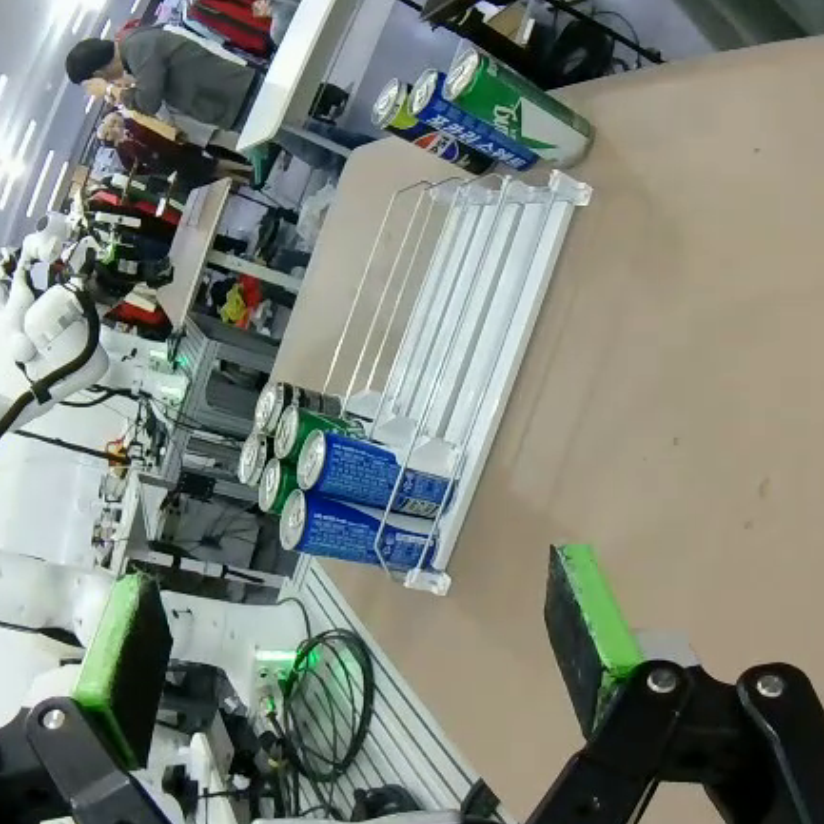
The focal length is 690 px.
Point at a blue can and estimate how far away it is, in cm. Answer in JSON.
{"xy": [432, 109], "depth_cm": 60.1}
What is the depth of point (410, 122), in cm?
65.8
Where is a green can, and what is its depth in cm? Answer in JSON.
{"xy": [491, 92], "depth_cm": 53.2}
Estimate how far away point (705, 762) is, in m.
0.090
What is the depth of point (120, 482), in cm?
288.3
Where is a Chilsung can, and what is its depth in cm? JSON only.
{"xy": [276, 396], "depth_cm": 68.2}
